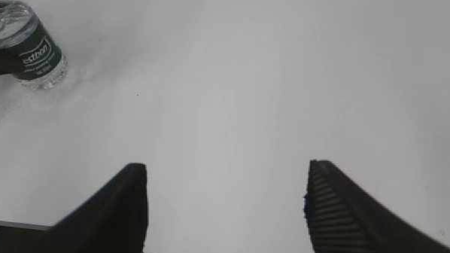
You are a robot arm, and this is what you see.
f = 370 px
the bottle at column 23, row 42 distance from lens - 14in
the bottle at column 23, row 42 lateral offset - left 8in
